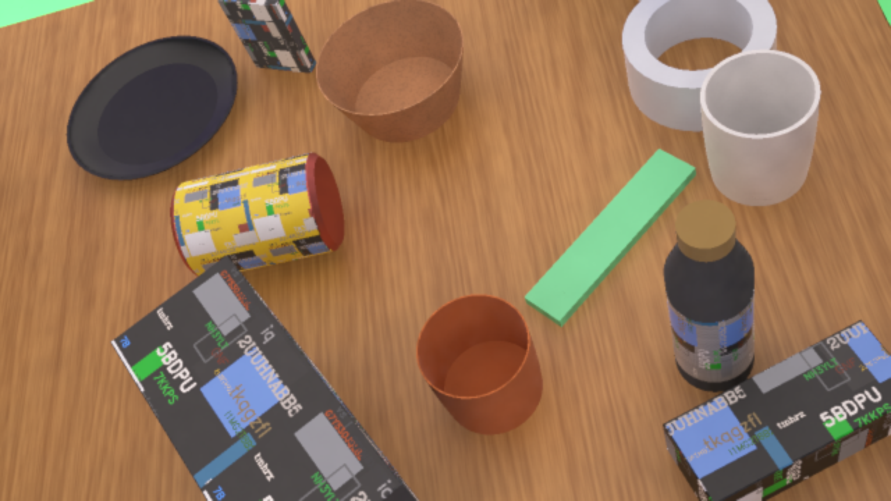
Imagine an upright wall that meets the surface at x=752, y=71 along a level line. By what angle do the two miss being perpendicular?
about 89°

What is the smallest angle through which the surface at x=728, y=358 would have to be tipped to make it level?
about 90°

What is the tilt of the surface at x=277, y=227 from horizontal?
about 55°

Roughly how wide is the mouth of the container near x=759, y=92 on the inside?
about 0.07 m

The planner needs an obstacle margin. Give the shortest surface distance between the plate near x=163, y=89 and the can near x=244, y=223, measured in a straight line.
about 0.07 m

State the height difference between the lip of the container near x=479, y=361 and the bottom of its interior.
about 0.06 m

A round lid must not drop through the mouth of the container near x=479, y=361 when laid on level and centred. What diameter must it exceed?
about 0.07 m

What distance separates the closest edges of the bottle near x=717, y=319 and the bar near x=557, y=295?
about 0.07 m

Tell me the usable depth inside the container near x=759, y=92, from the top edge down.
about 0.08 m

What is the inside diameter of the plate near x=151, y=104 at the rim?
about 0.15 m

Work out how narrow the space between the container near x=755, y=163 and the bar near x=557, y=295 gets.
about 0.01 m

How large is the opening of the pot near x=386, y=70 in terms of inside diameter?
about 0.12 m

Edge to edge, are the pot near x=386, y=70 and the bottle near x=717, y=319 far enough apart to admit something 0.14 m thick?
yes

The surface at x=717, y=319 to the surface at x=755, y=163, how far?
about 0.14 m

